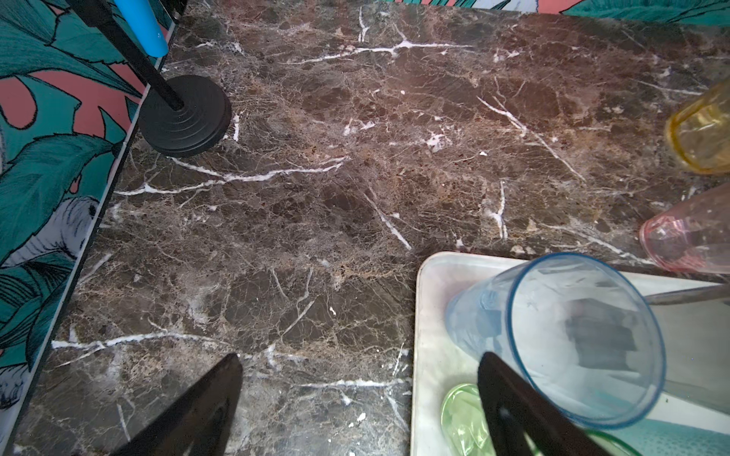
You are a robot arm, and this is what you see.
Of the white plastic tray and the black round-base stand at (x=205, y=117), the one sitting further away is the black round-base stand.
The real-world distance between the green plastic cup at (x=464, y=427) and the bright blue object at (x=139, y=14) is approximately 456 mm.
